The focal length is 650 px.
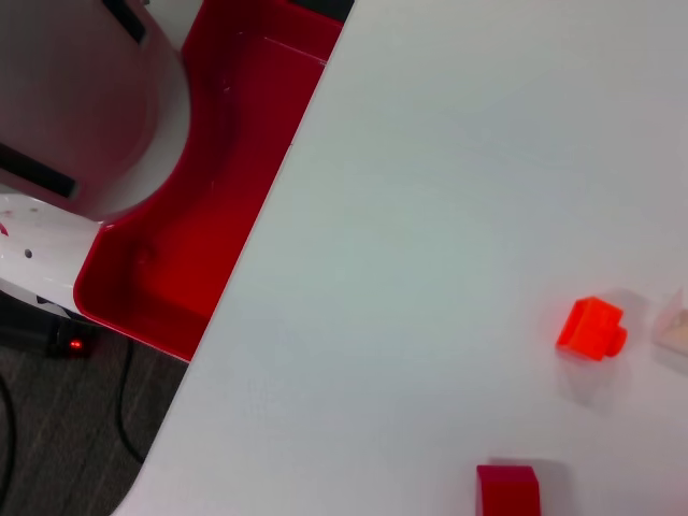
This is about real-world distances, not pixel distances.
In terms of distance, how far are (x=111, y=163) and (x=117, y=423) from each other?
0.483 metres

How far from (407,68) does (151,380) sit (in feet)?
2.807

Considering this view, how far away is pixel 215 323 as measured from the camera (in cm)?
20.1

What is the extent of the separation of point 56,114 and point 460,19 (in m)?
0.433

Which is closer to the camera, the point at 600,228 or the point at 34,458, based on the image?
the point at 600,228

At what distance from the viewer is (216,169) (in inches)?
29.39

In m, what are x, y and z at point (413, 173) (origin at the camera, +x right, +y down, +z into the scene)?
(0.019, -0.027, 0.201)

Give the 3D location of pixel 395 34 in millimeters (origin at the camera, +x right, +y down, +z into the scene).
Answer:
(14, -72, 208)

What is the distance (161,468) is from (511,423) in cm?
10.5

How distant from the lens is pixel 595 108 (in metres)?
0.198

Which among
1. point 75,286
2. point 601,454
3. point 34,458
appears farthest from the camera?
point 34,458

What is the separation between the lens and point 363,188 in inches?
7.96

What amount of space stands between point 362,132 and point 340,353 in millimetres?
69

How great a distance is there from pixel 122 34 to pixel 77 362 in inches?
22.40

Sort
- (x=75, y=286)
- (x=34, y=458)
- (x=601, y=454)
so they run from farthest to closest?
(x=34, y=458), (x=75, y=286), (x=601, y=454)

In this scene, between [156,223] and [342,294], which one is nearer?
[342,294]

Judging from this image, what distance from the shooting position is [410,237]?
199 millimetres

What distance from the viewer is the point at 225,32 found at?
0.730m

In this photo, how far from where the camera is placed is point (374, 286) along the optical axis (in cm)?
19.8

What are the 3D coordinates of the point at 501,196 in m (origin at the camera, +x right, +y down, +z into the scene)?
(0.046, -0.020, 0.198)

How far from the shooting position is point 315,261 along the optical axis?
0.201 metres

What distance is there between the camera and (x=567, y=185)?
0.644 feet

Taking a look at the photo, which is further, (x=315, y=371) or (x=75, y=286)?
(x=75, y=286)
